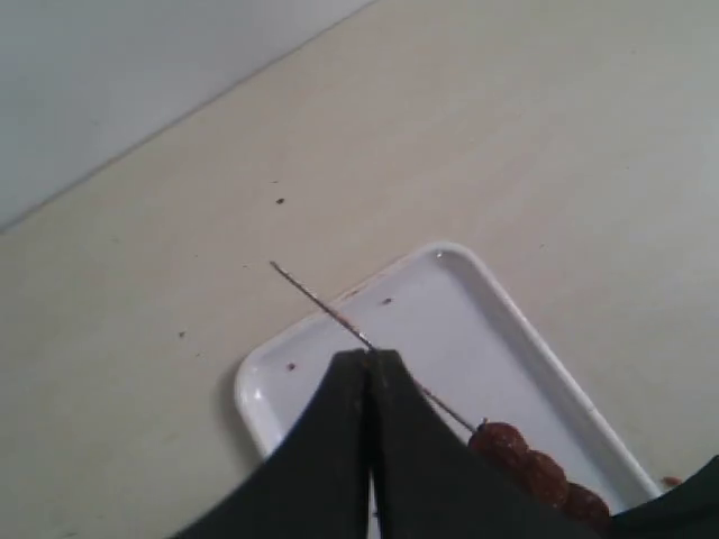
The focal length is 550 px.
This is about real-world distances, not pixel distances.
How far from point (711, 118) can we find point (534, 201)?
14.7 centimetres

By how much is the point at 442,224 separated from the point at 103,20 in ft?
0.855

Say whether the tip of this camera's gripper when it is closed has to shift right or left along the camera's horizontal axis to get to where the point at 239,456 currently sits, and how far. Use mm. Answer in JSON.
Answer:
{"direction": "left", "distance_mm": 80}

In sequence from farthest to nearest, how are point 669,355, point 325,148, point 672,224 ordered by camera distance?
1. point 325,148
2. point 672,224
3. point 669,355

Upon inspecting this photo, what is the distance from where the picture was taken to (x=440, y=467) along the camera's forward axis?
2.87 inches

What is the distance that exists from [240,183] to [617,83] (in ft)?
0.997

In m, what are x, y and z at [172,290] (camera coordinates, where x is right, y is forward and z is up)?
(-0.139, 0.416, -0.034)

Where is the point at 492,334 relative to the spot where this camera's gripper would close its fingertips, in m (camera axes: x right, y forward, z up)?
(0.090, 0.256, -0.029)

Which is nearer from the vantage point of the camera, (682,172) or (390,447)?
(390,447)

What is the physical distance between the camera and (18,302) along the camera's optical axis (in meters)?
0.426

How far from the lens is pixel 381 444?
0.082m

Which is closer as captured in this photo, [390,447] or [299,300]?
[390,447]

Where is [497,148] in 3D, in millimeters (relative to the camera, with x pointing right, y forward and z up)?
(107, 425, 73)

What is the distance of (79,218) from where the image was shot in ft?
1.457

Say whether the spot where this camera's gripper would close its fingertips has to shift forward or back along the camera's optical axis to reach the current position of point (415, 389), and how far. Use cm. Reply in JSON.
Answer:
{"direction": "back", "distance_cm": 2.3}

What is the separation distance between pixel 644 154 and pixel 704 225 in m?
0.065

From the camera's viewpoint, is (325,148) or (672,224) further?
(325,148)

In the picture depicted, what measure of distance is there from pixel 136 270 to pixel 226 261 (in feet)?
0.230

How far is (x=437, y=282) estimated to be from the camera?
15.45 inches

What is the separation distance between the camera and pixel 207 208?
43.5 centimetres

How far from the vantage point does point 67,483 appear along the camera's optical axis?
1.244ft

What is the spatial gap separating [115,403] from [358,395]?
354 millimetres

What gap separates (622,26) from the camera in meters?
0.451

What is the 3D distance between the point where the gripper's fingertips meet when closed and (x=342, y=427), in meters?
0.035

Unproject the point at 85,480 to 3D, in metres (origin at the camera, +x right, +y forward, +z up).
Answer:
(-0.184, 0.379, -0.160)

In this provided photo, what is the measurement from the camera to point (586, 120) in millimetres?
425

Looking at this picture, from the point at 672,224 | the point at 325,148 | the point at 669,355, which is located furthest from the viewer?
the point at 325,148
